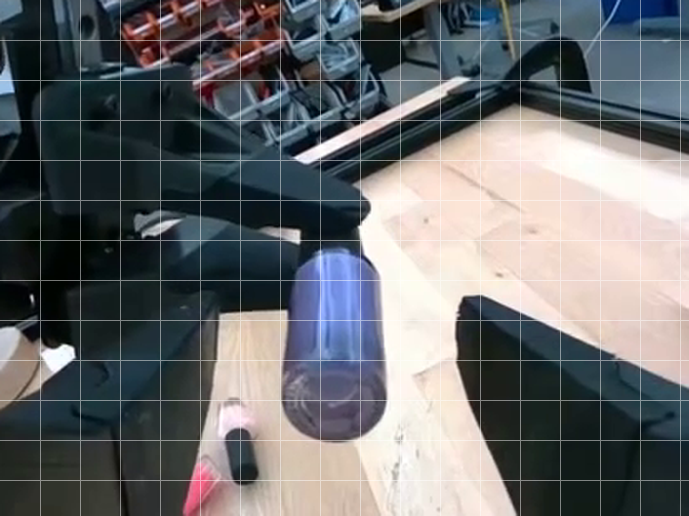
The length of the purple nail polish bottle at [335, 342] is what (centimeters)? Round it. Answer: The real-world length of the purple nail polish bottle at [335, 342] comes to approximately 4 centimetres.
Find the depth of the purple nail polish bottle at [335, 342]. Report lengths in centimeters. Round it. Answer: From the viewpoint of this photo, the purple nail polish bottle at [335, 342] is 9 centimetres away.
